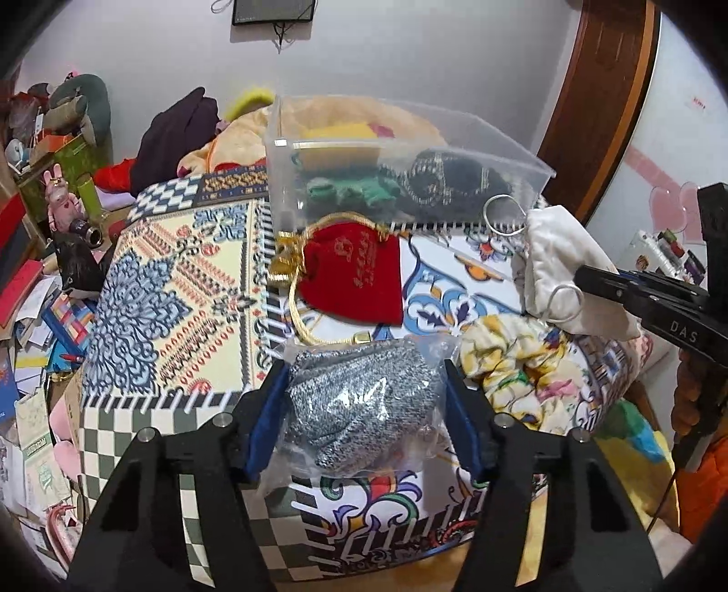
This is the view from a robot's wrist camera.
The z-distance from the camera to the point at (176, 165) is 22.0 inches.
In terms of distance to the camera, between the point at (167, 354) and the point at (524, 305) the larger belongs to the point at (524, 305).
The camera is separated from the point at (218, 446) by 2.4 inches.
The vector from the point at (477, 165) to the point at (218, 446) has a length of 9.0 inches.
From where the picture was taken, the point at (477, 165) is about 7.4 inches away.
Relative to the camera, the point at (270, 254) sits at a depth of 7.5 inches.
